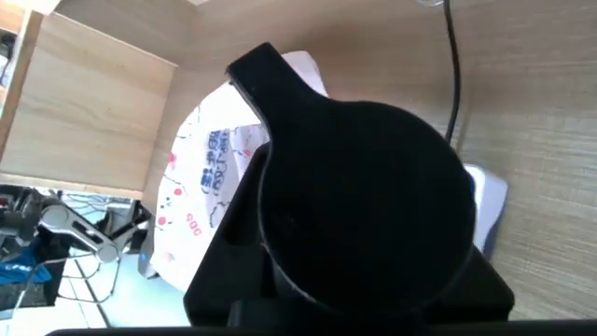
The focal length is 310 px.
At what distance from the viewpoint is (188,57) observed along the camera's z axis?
26.91 inches

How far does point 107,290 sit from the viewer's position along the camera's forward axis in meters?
2.386

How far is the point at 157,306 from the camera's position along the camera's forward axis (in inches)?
73.27

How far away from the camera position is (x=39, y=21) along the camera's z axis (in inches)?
20.48

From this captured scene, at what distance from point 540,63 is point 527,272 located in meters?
0.157

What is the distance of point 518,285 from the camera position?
0.215 meters

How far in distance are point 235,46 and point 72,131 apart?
1.176 ft

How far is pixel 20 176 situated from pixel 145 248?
49.90 inches

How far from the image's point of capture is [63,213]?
1322 mm

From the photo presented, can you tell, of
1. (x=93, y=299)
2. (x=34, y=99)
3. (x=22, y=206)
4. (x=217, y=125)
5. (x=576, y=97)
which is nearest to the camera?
(x=576, y=97)

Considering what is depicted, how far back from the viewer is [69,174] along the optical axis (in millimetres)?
603

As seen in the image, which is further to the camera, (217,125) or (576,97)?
(217,125)

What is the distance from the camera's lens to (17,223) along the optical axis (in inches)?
44.52

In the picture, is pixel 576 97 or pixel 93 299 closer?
pixel 576 97

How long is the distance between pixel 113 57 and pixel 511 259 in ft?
2.329

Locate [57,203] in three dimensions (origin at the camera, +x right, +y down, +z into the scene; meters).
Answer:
(-1.033, 0.158, 1.300)

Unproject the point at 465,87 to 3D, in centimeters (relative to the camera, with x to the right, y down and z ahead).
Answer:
(14.8, -7.1, 27.0)

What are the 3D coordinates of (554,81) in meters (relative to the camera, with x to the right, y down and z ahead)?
(0.191, -0.064, 0.227)

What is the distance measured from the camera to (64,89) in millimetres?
568

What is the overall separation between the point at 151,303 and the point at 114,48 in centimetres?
179.8

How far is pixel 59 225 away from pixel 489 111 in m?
1.614

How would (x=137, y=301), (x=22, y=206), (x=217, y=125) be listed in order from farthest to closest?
1. (x=137, y=301)
2. (x=22, y=206)
3. (x=217, y=125)

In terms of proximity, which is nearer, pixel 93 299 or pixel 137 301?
pixel 137 301
